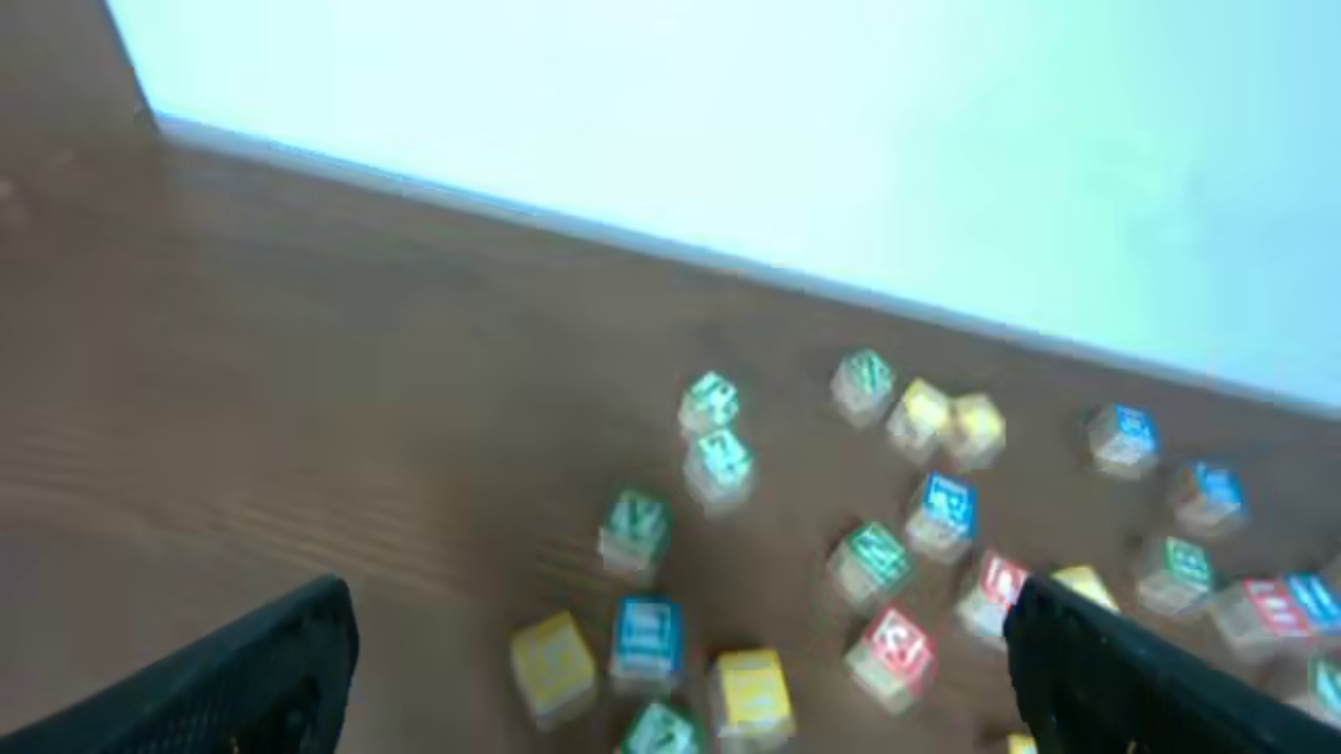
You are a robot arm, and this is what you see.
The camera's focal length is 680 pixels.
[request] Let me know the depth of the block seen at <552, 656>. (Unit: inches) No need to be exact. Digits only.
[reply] 12
